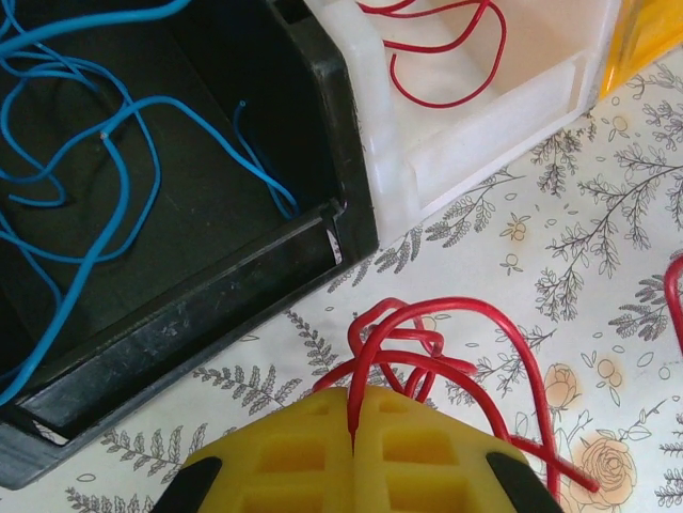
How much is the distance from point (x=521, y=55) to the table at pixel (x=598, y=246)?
9.7 cm
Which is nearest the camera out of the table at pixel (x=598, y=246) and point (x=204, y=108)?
point (x=204, y=108)
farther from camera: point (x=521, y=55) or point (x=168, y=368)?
point (x=521, y=55)
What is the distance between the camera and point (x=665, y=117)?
23.0 cm
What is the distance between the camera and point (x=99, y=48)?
16.2 cm
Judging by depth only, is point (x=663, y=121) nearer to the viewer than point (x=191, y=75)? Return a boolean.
false
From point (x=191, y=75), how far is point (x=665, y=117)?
25.0 cm
